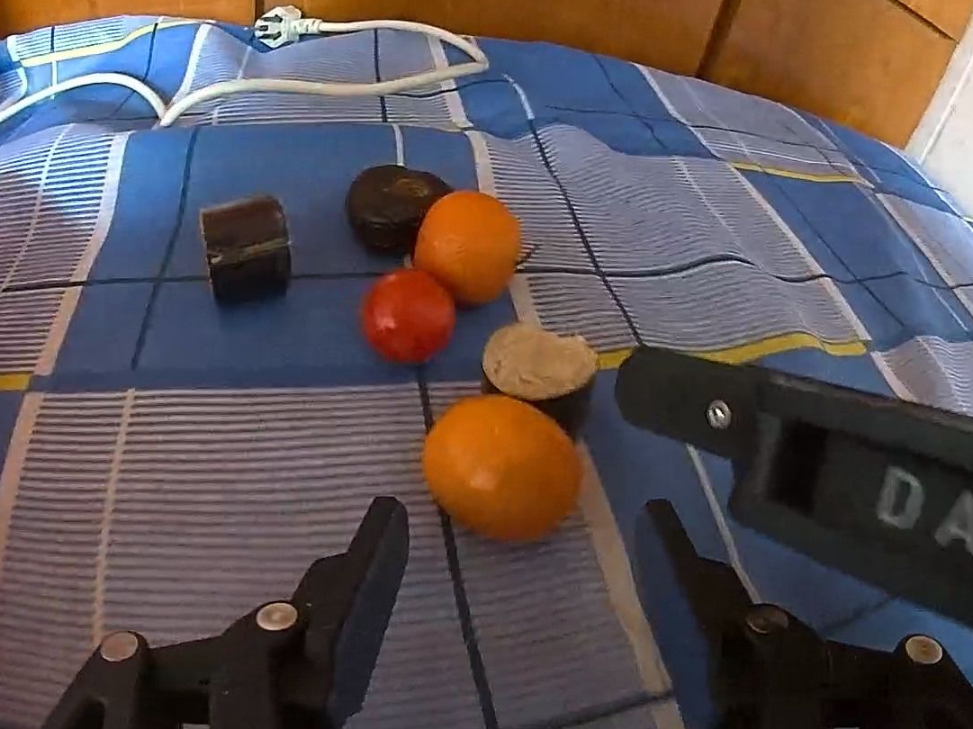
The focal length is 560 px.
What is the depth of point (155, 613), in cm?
9.9
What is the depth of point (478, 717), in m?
0.10
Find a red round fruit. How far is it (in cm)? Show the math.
Location: (406, 316)
Endpoints: (375, 283), (440, 349)
Size in pixels = sqrt((440 - 375)^2 + (349 - 283)^2) = 93 px
Actual size: about 2.8 cm
Depth = focal length * actual size / size in pixels = 560 * 2.8 / 93 = 16.9 cm
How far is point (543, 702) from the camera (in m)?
0.11
